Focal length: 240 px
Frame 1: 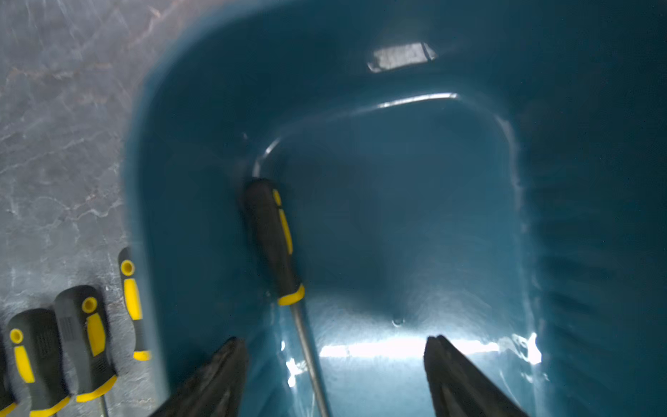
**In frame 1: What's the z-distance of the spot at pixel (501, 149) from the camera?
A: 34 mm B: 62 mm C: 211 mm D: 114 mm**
D

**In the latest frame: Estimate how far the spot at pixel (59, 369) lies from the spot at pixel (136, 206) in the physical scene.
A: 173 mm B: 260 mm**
A

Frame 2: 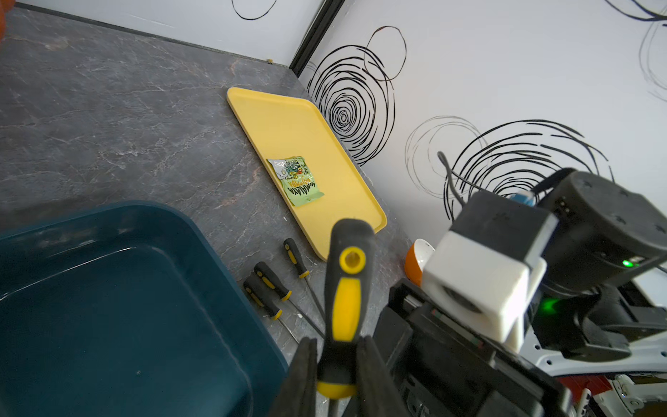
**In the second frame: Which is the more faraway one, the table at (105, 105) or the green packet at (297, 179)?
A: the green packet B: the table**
A

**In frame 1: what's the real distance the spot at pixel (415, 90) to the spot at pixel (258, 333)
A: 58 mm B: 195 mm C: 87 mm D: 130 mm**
D

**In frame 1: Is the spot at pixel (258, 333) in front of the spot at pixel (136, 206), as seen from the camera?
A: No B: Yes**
A

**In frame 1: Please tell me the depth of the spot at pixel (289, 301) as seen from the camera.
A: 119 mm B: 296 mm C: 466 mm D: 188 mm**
A

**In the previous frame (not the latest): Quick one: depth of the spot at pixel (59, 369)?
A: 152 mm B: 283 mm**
A

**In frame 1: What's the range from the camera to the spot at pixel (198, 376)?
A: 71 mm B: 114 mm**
A

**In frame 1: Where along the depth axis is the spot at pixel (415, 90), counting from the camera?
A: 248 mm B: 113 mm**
B

